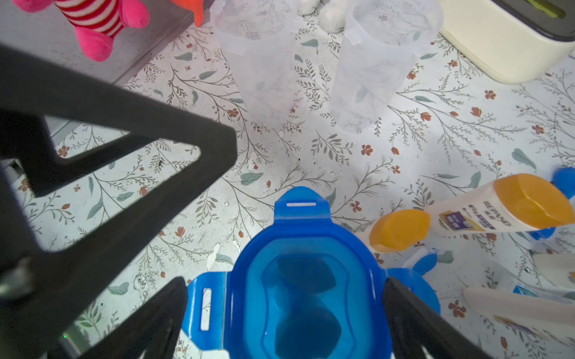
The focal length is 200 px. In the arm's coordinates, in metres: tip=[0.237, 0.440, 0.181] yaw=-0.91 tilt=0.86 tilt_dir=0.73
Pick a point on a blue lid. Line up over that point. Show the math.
Blue lid: at (290, 309)
Where the gripper would land: (287, 288)
Offset right in the image ≈ 0.001 m
Offset up in the image ≈ -0.008 m
Image right, in the arm's axes = (cos(yaw), sin(yaw)) = (cos(-0.91), sin(-0.91)) = (0.614, -0.790)
Image up, in the arm's axes = (-sin(yaw), cos(yaw)) = (0.790, 0.614)
Move = offset right * image right + offset up * image up = 0.001 * (0.614, -0.790) + (-0.008) * (0.790, 0.614) = (-0.006, -0.006) m
New position = tip + move = (0.237, 0.440) + (-0.006, -0.006) = (0.231, 0.434) m
Length of the move = sqrt((-0.006)^2 + (-0.006)^2) = 0.008 m
Already lined up (within 0.02 m)? 0.008 < 0.02, so yes
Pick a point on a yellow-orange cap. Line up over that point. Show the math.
Yellow-orange cap: at (402, 227)
Where the gripper would land: (287, 288)
Offset right in the image ≈ 0.077 m
Offset up in the image ≈ 0.034 m
Image right, in the arm's axes = (cos(yaw), sin(yaw)) = (cos(-0.91), sin(-0.91)) = (0.614, -0.790)
Image up, in the arm's axes = (-sin(yaw), cos(yaw)) = (0.790, 0.614)
Move = offset right * image right + offset up * image up = 0.077 * (0.614, -0.790) + 0.034 * (0.790, 0.614) = (0.074, -0.040) m
New position = tip + move = (0.237, 0.440) + (0.074, -0.040) = (0.311, 0.400) m
Length of the move = sqrt(0.074^2 + (-0.040)^2) = 0.084 m
Already lined up (within 0.02 m)? 0.084 >= 0.02, so no
